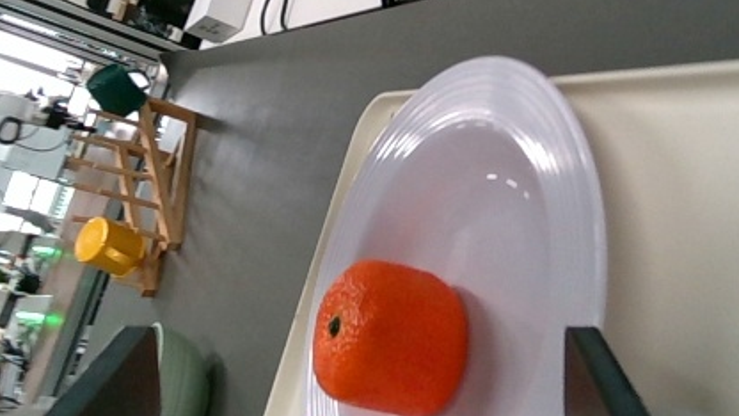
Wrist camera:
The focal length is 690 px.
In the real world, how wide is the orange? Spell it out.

seven centimetres

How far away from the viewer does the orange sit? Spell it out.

twenty-nine centimetres

